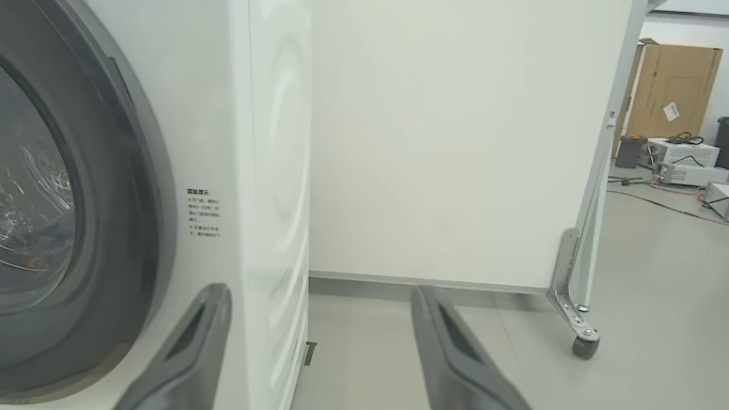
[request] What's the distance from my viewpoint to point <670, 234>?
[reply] 1.740 meters
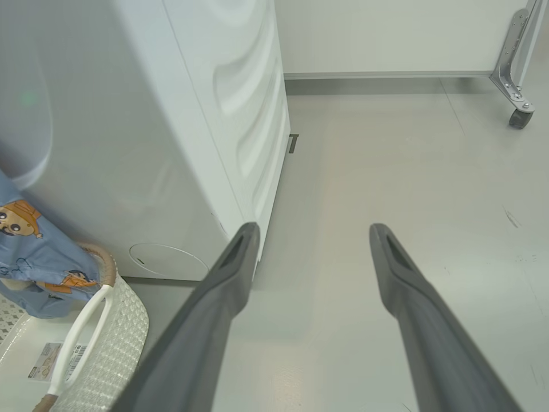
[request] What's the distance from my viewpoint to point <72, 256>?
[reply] 0.352 meters
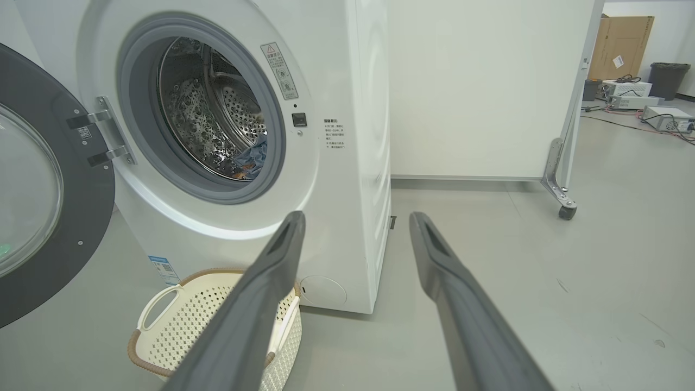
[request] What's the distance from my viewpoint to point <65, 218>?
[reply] 0.428 meters
